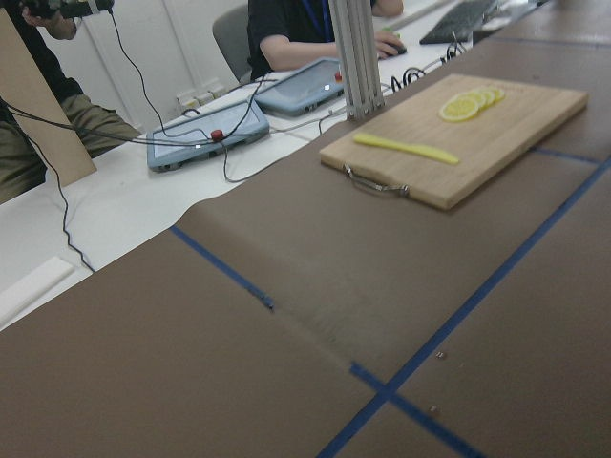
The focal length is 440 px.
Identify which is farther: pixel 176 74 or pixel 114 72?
pixel 176 74

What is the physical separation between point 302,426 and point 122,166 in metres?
1.043

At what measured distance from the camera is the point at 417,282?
1.579 feet

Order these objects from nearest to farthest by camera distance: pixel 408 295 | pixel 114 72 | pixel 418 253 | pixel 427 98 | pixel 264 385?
pixel 264 385, pixel 408 295, pixel 418 253, pixel 427 98, pixel 114 72

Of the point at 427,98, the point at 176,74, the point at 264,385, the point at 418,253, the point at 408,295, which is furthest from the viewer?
the point at 176,74

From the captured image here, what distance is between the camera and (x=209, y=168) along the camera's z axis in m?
1.093

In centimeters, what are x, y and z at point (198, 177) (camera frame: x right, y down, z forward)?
(-25.8, -12.8, 106.1)

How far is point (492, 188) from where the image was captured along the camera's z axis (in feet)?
1.950

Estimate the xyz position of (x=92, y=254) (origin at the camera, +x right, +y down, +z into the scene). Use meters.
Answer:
(-0.412, 0.044, 0.854)

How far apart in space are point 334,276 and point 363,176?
22.1 centimetres

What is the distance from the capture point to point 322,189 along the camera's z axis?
0.678m

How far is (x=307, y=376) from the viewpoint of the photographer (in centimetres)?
40.6

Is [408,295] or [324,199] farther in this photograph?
[324,199]

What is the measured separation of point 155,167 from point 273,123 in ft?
1.106

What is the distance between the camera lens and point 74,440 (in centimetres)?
39.4

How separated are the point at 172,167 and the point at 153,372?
0.758 metres

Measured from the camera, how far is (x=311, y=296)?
0.493 m

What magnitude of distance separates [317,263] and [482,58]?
2.630ft

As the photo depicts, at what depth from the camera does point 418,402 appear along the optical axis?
36.4cm

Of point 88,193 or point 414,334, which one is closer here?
point 414,334

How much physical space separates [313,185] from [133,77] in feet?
6.620

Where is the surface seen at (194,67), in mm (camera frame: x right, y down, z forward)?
(-636, -936, 2525)

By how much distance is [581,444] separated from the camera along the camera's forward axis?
0.314 metres
